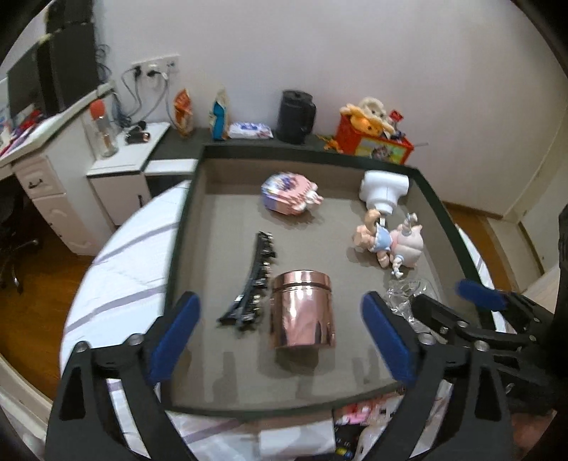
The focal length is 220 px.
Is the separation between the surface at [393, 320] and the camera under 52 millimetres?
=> No.
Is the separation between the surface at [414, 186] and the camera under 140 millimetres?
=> No.
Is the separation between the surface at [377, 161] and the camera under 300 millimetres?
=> Yes.
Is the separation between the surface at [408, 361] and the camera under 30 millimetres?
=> No.
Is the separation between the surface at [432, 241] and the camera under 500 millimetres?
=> Yes.
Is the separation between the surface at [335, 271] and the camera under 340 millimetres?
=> Yes.
